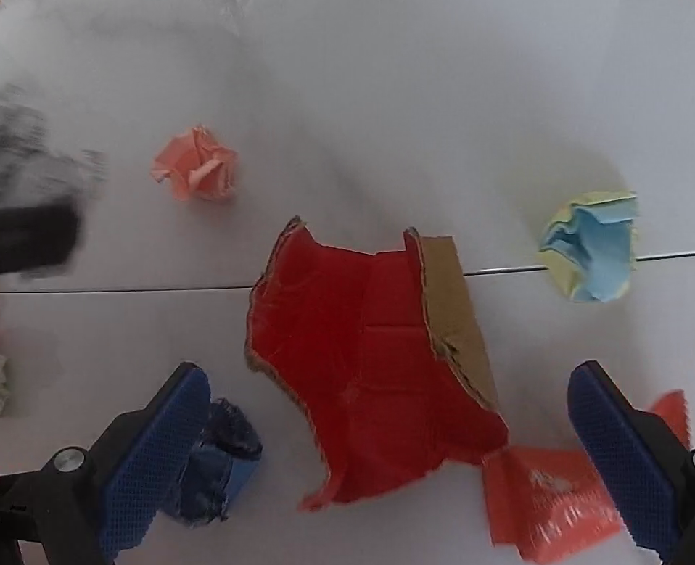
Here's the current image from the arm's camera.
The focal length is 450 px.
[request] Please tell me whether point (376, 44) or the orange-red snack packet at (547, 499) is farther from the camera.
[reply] point (376, 44)
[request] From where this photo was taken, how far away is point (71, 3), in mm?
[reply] 304
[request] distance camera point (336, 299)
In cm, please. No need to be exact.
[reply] 16
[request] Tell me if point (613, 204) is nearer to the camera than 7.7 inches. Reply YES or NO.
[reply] YES
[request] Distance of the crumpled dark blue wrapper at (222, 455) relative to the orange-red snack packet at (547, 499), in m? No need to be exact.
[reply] 0.11
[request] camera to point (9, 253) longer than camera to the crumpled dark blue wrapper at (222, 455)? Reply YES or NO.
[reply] NO
